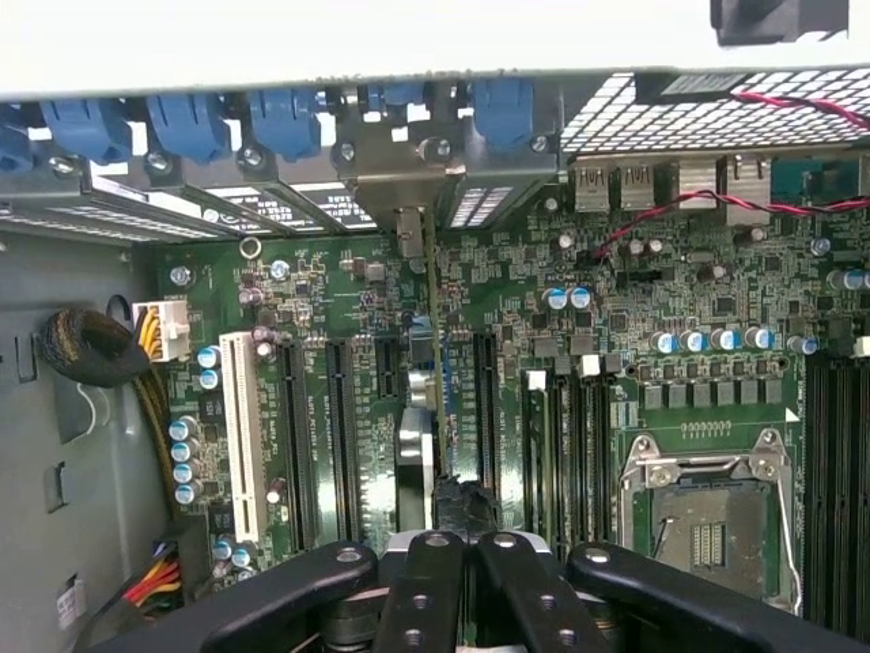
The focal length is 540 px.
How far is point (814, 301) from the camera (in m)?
0.228
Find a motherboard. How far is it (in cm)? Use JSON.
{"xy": [627, 395], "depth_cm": 22.9}
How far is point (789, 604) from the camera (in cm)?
23.7
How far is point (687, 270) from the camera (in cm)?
22.6
